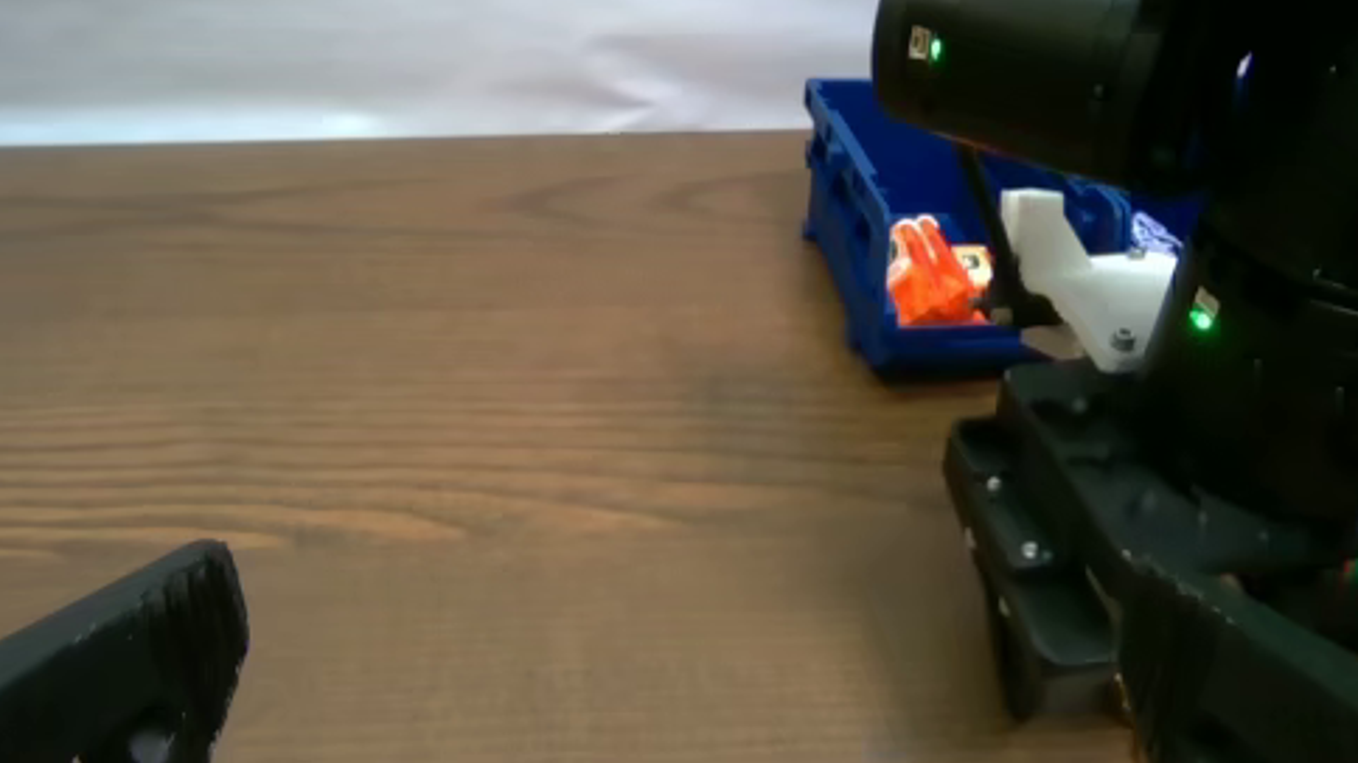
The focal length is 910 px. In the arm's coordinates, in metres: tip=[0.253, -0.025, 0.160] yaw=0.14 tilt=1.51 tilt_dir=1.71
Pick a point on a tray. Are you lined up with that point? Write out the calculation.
Tray: at (865, 228)
Spot straight below the gripper: below the picture
Offset right in the picture ~ 0.069 m
Offset up in the picture ~ 0.284 m
Picture right, in the arm's axes = (cos(yaw), sin(yaw)) = (cos(0.14), sin(0.14)) = (0.990, 0.140)
Picture up, in the arm's axes = (-sin(yaw), cos(yaw)) = (-0.140, 0.990)
Move = offset right * picture right + offset up * picture up = 0.069 * (0.990, 0.140) + 0.284 * (-0.140, 0.990) = (0.029, 0.291) m
New position = tip + move = (0.253, -0.025) + (0.029, 0.291) = (0.282, 0.266) m
Length of the move = sqrt(0.029**2 + 0.291**2) = 0.292 m
Lined up (within 0.02 m)? 0.292 >= 0.02, so no
